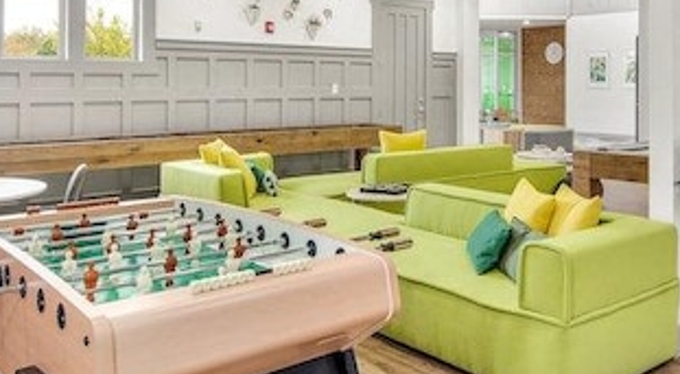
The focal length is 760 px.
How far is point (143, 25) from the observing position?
769 centimetres

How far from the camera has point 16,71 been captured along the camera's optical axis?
702cm

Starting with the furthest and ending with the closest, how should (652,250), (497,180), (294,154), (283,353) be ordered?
(294,154), (497,180), (652,250), (283,353)

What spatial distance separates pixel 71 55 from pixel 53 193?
1.28 metres

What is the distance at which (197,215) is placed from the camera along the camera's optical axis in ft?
10.3

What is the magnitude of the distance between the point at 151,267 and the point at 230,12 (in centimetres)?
631

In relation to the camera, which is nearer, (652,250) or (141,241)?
(141,241)

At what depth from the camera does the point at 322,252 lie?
2.27m

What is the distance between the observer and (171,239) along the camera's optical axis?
8.94ft

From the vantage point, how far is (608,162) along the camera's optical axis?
566 cm

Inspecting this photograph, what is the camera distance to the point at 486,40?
15.2m

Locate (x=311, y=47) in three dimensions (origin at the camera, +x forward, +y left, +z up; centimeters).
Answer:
(887, 31, 163)

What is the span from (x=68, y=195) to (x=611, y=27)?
36.8 feet

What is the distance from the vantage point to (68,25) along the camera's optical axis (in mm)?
7314

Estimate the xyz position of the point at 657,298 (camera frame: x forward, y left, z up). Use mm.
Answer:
(3291, -1442, -509)

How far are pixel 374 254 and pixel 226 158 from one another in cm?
381

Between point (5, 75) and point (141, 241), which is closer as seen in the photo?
point (141, 241)

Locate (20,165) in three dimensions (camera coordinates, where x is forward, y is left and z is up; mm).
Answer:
(6646, 2594, 187)

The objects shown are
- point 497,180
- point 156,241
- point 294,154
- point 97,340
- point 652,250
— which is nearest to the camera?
point 97,340

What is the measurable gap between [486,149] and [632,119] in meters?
7.34

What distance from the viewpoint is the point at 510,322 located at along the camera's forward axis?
3.08 metres

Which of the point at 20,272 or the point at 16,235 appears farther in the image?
the point at 16,235

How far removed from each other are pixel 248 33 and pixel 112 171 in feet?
6.72
